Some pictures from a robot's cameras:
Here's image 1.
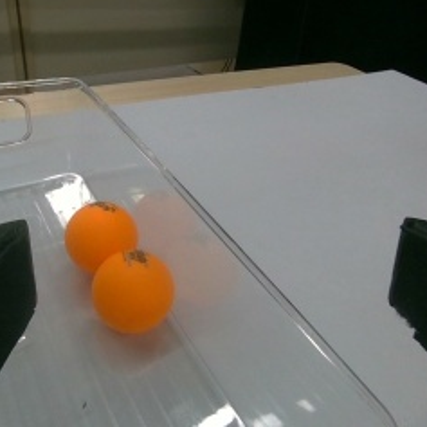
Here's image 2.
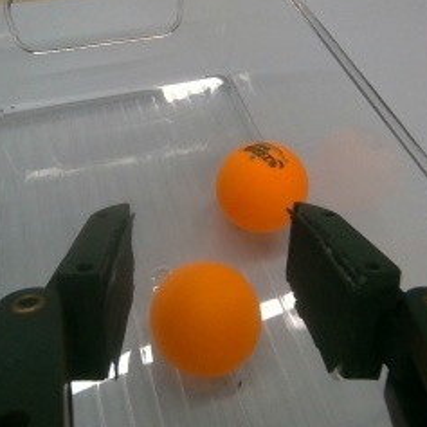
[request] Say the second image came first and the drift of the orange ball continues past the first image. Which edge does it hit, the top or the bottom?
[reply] The bottom.
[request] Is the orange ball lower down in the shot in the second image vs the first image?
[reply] No.
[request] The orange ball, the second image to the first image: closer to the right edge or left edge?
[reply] Left edge.
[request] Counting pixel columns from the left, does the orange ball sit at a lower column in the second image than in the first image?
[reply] No.
